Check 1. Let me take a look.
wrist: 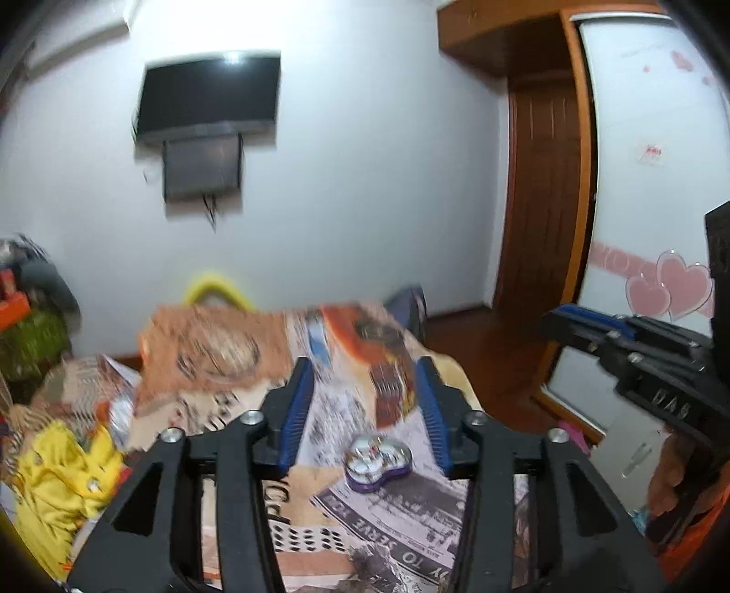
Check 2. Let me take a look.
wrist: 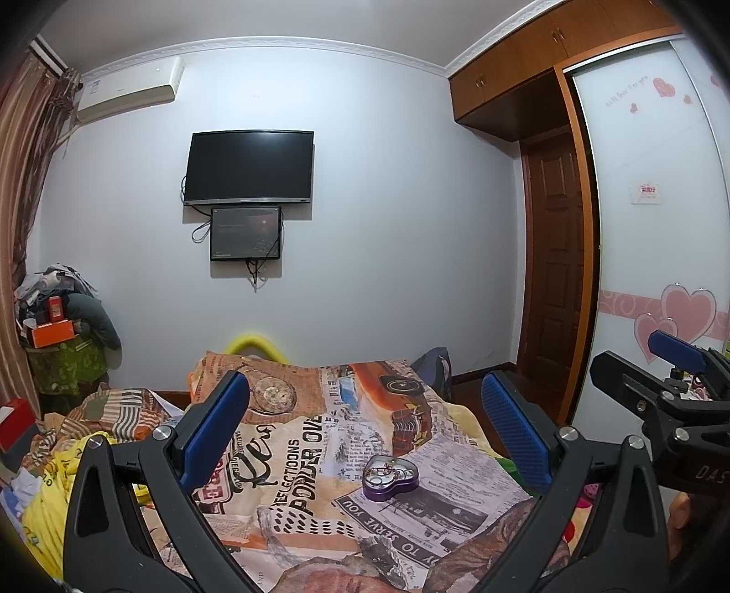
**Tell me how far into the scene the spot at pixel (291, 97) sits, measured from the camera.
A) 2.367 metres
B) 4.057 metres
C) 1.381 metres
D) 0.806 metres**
C

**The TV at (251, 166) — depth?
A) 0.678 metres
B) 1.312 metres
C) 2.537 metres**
B

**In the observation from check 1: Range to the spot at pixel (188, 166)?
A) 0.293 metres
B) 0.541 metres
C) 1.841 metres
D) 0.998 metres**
D

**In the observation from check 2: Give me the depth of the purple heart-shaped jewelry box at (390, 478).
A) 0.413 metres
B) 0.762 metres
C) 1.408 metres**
A

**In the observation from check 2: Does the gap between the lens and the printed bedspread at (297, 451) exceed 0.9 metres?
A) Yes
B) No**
B

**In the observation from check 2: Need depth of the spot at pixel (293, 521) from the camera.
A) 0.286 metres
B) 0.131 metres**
A

